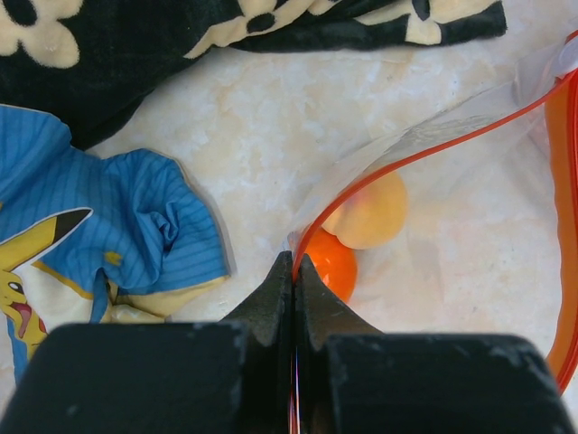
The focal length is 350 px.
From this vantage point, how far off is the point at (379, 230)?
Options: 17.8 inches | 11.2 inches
11.2 inches
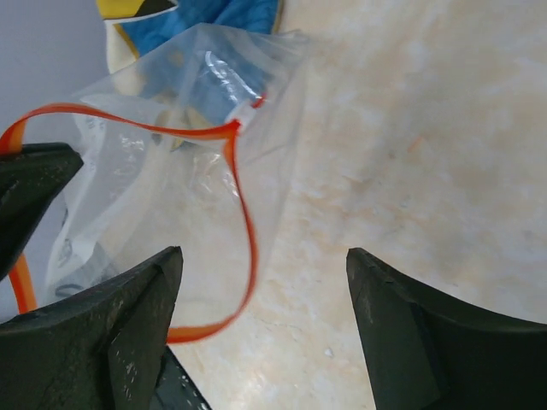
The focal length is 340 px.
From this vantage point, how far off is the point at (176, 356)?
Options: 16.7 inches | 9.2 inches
16.7 inches
